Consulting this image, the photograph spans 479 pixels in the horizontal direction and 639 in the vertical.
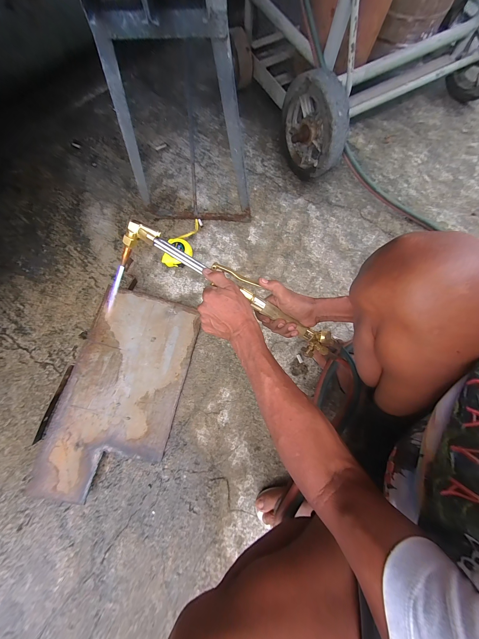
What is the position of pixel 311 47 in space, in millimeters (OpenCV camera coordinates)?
(178, -668, 548)

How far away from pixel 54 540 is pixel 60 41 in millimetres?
1402

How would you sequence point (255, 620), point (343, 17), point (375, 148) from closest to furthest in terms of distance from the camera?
point (255, 620) < point (343, 17) < point (375, 148)

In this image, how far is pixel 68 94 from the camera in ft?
2.62

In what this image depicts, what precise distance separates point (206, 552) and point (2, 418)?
573 mm

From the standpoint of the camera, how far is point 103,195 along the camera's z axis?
2.308 ft

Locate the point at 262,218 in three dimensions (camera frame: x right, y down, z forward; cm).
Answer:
(7.1, -31.7, 69.7)

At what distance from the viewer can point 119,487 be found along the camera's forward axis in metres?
0.52

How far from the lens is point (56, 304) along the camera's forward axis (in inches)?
24.18

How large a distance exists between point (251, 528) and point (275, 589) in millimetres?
350

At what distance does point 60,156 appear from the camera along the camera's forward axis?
28.52 inches

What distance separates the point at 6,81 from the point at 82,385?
1019mm

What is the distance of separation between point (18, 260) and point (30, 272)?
5.6cm

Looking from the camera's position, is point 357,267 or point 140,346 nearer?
point 140,346

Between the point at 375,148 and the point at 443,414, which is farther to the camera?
the point at 375,148

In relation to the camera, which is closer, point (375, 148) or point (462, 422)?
point (462, 422)

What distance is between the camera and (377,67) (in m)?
0.61

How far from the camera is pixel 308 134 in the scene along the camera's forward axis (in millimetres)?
609

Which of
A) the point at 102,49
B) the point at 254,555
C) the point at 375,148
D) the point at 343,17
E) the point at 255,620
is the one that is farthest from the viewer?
the point at 375,148

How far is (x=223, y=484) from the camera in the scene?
1.726ft

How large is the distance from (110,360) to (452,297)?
2.051 feet

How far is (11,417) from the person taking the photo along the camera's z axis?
0.54 meters

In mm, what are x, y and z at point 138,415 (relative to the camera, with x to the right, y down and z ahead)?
(-245, 231, 539)
